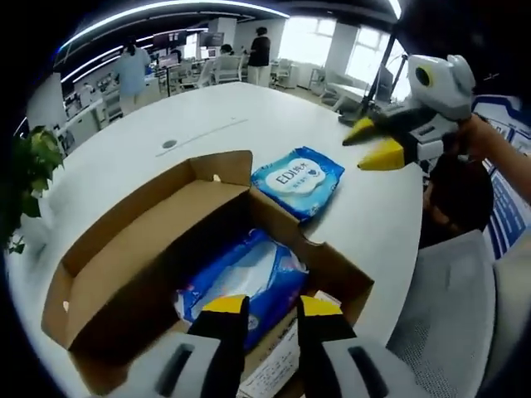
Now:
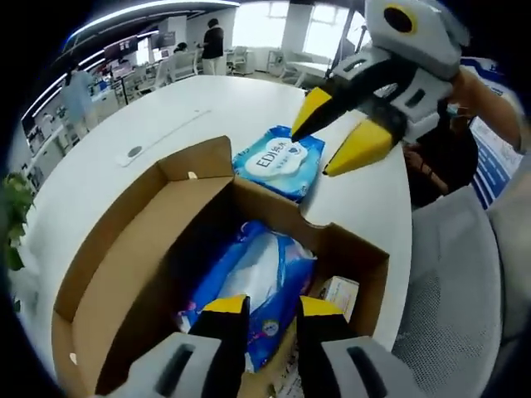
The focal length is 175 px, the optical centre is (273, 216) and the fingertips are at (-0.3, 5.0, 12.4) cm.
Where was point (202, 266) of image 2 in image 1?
[206, 257]
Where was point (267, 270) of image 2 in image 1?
[261, 273]
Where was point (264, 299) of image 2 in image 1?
[252, 296]
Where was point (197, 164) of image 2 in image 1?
[222, 169]
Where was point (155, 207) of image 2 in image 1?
[178, 198]
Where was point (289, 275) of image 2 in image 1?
[279, 281]
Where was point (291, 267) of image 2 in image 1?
[283, 275]
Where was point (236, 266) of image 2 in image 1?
[235, 263]
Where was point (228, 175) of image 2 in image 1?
[245, 185]
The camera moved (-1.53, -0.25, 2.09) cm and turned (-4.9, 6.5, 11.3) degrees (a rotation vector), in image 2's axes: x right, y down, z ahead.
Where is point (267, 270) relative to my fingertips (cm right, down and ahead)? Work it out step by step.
Same point in image 1: (261, 273)
Lens distortion: small
With the camera's turn undone = (261, 273) rotated by (4.9, -6.5, -11.3) degrees = (251, 261)
Shift in x = 251 - 267 = -16 px
Pixels from centre = 251 - 273 = -22 px
Depth = (focal length * move right - pixels from centre * move ahead) / shift = (175 * (-1.53) - (-22) * 2.09) / (-16) = (-267.75 - (-45.98)) / (-16) = -221.77 / (-16) = 13.9 cm
Right of the camera ~ -0.5 cm
Down from the camera ~ 4.5 cm
Offset = (right, down, depth) - fingertips = (-0.5, 4.5, 13.9) - (-0.3, 5.0, 12.4) = (-0.2, -0.5, 1.5) cm
Between the fingers? maybe
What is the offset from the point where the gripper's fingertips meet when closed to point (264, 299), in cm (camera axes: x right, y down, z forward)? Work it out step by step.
Same point in image 1: (252, 296)
Lens distortion: small
With the camera's turn undone = (252, 296) rotated by (4.9, -6.5, -11.3) degrees = (247, 284)
Shift in x = 247 - 264 = -17 px
Pixels from centre = 247 - 273 = -26 px
Depth = (focal length * move right - pixels from centre * move ahead) / shift = (175 * (-1.53) - (-26) * 2.09) / (-17) = (-267.75 - (-54.34)) / (-17) = -213.41 / (-17) = 12.6 cm
Right of the camera ~ -0.8 cm
Down from the camera ~ 6.5 cm
Offset = (right, down, depth) - fingertips = (-0.8, 6.5, 12.6) - (-0.3, 5.0, 12.4) = (-0.5, 1.5, 0.2) cm
Between the fingers? maybe
